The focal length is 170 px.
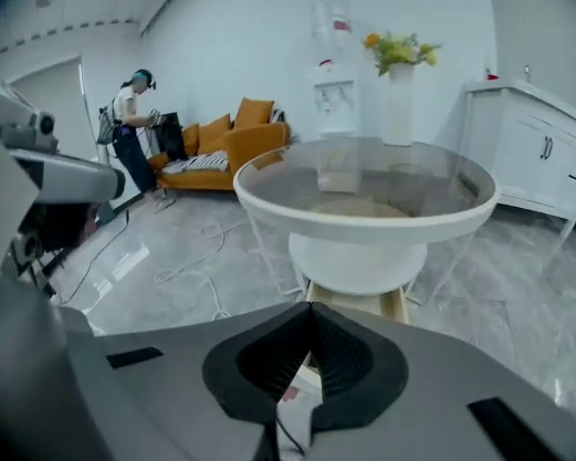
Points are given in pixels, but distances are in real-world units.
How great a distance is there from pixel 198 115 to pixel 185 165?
3.156 feet

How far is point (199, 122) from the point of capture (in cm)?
179.0

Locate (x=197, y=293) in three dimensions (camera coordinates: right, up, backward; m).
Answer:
(-0.395, -0.273, -0.680)

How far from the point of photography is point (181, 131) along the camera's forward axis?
195.6 centimetres

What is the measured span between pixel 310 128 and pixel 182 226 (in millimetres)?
1284

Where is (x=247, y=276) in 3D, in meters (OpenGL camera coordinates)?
(-0.177, -0.199, -0.712)

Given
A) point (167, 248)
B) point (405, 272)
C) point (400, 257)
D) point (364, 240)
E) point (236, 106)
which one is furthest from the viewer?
point (236, 106)

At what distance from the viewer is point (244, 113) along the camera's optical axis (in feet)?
4.339

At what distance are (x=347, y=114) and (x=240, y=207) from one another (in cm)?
98.6

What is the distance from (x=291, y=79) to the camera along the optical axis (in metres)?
1.062

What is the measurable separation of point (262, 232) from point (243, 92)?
1.400 meters

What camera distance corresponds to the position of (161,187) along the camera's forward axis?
5.963 feet

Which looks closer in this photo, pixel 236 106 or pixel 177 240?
pixel 177 240

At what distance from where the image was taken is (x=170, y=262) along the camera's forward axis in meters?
0.884

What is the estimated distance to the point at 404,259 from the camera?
1.276 feet

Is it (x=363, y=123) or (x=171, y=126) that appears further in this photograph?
(x=171, y=126)

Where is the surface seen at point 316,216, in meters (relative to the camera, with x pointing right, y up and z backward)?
(0.030, 0.015, -0.172)

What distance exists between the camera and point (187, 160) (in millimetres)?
1435

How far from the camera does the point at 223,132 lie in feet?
4.848

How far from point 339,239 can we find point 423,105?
1.318 metres

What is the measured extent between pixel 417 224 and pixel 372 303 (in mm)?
369

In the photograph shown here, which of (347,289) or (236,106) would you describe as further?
(236,106)

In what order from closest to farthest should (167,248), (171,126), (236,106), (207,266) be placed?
(207,266) → (167,248) → (236,106) → (171,126)
